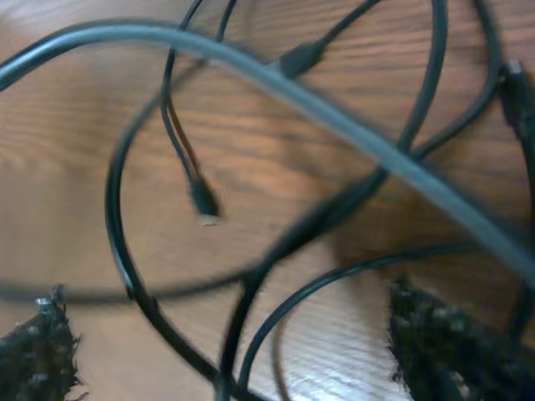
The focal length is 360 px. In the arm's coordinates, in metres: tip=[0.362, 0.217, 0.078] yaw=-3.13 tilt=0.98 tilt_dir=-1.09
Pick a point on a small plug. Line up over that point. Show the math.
Small plug: pixel (202, 194)
Going straight down, the gripper lands at: (323, 341)
Error right in the image ≈ -0.065 m
Error up in the image ≈ 0.086 m
Image right, in the arm's axes = (cos(yaw), sin(yaw)) = (cos(-3.13), sin(-3.13)) = (-1.000, -0.012)
Image up, in the arm's axes = (-sin(yaw), cos(yaw)) = (0.012, -1.000)
Move = error right × image right + error up × image up = -0.065 × (-1.000, -0.012) + 0.086 × (0.012, -1.000) = (0.066, -0.085) m
Goal = tip + move = (0.362, 0.217) + (0.066, -0.085) = (0.428, 0.132) m
Length of the move = √(0.066² + (-0.085)²) = 0.108 m
Lined up before moving (within 0.02 m)? 0.108 ≥ 0.02, so no
